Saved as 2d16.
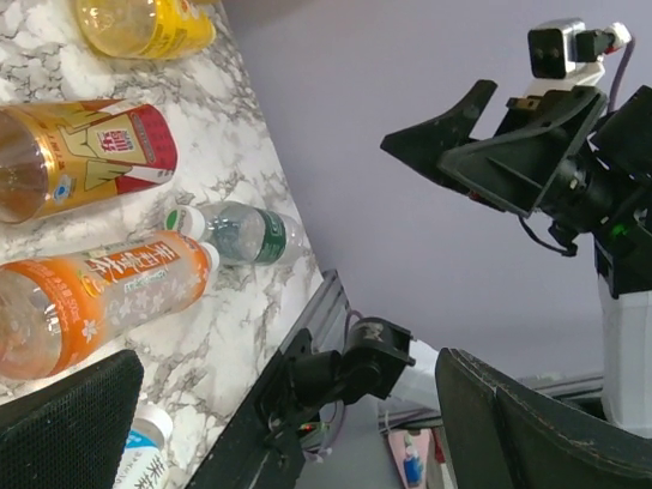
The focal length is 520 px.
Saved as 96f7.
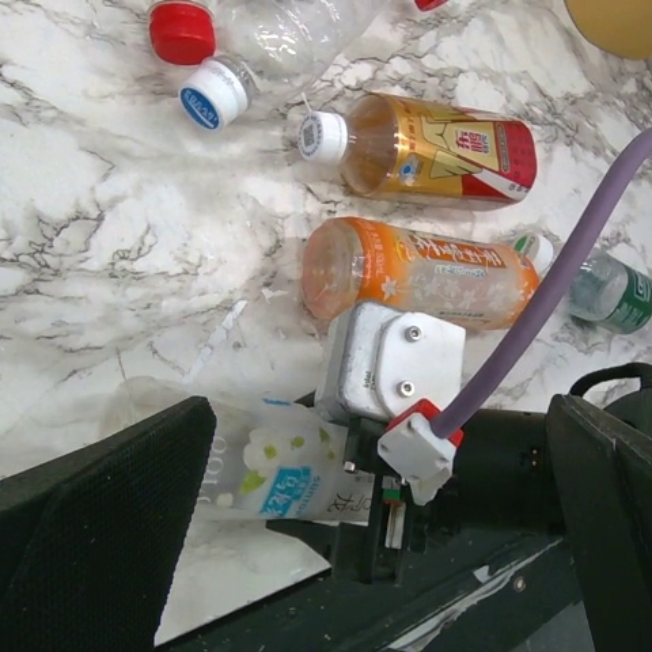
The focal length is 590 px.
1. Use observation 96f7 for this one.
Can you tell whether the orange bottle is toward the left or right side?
Right
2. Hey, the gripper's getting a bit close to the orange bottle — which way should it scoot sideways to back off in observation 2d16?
Right
